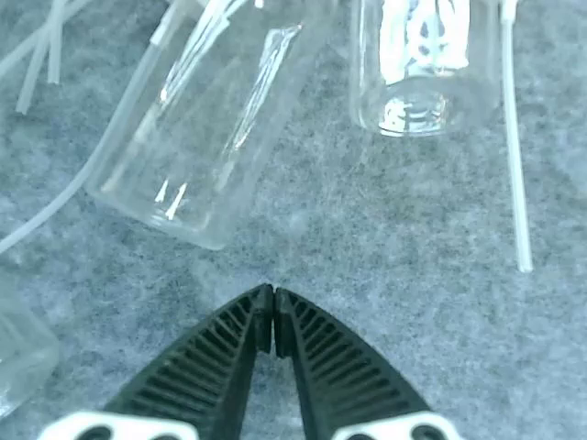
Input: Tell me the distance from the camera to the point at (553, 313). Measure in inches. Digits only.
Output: 5.1
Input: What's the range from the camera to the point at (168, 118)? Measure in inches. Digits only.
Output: 5.7
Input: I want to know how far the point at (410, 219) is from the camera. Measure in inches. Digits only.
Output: 5.3
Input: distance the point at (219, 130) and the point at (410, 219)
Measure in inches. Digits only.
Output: 2.8
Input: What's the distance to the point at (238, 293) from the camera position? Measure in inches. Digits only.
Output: 5.3
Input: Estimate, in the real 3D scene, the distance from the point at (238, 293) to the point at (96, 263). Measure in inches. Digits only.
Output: 1.9
